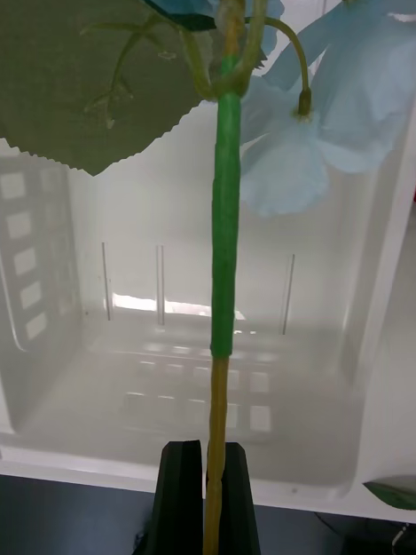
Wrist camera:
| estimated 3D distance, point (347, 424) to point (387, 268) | 11.9 cm |
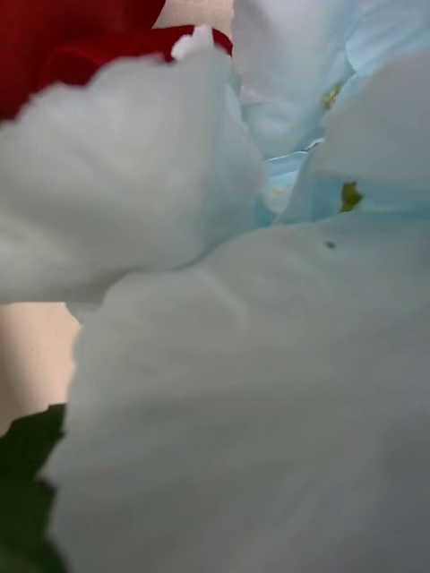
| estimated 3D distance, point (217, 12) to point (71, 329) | 10.3 cm |
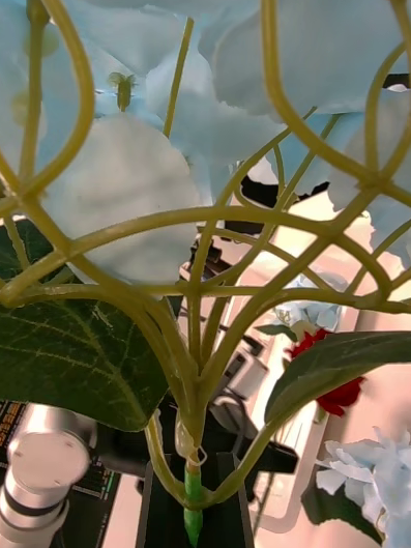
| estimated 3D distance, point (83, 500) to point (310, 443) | 142.2 cm |
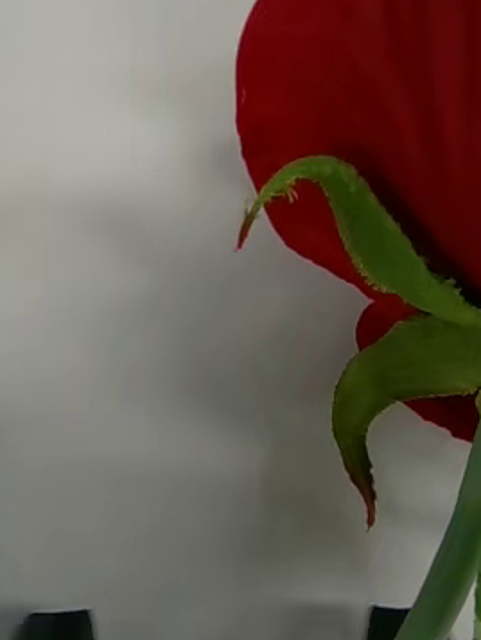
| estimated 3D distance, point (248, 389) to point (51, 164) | 5.2 cm |
